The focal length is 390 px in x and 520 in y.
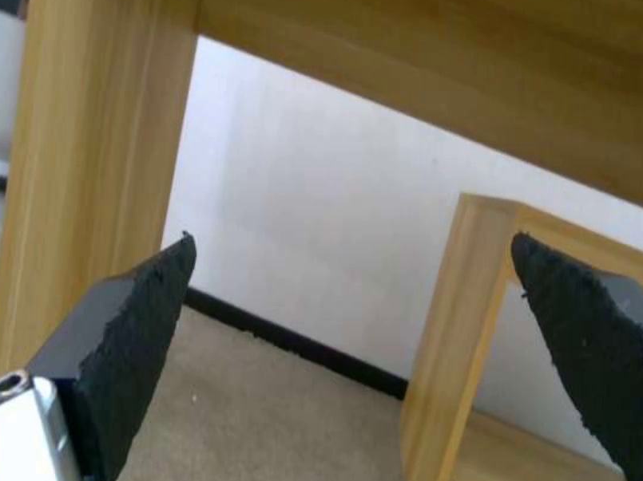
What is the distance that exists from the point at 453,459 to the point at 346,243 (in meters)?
0.583

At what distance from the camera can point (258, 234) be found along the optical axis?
1154 mm

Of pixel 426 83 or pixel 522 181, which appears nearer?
pixel 426 83

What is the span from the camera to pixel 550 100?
76.2cm

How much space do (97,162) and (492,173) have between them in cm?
93.7

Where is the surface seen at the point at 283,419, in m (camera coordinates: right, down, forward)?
(-0.087, 0.303, 0.872)

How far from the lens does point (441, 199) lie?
1.085 m

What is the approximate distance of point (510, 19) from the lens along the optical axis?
29.37 inches

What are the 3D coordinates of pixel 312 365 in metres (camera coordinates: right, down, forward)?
(-0.027, 0.275, 1.132)

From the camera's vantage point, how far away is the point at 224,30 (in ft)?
2.726

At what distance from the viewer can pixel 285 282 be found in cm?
115.6

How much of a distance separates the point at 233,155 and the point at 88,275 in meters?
0.547

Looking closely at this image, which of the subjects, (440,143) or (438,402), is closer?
(438,402)

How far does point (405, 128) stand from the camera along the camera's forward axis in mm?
1074

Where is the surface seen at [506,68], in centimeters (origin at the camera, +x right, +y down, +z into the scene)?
(36.4, -25.5, 76.3)

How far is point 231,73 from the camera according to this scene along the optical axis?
3.669 ft

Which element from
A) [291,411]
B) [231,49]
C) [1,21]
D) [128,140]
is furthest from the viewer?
[1,21]

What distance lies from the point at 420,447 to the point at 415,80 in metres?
0.559

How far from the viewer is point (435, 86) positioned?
0.790 m

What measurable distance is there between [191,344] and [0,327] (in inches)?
19.86

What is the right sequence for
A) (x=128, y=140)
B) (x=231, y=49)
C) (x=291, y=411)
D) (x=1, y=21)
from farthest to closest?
(x=1, y=21) → (x=231, y=49) → (x=291, y=411) → (x=128, y=140)

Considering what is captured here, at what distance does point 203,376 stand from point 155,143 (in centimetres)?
40.9

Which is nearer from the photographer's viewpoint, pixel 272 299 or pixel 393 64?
pixel 393 64
